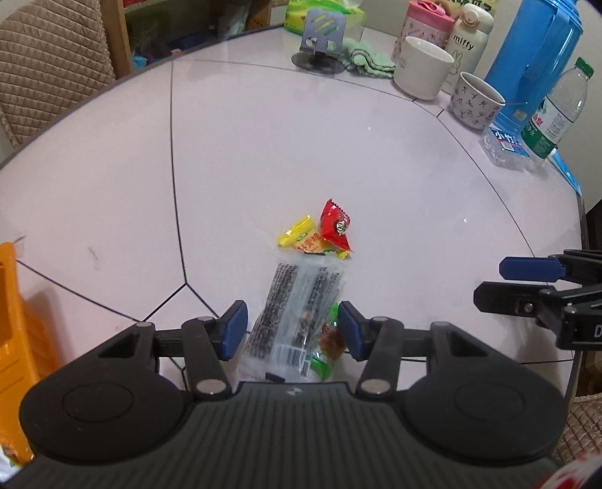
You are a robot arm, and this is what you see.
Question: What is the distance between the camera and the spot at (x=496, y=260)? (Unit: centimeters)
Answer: 24 centimeters

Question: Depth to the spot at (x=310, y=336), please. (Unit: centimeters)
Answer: 15 centimeters

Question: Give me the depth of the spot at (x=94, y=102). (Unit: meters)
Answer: 0.29 meters

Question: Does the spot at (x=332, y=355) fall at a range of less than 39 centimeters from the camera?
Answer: yep

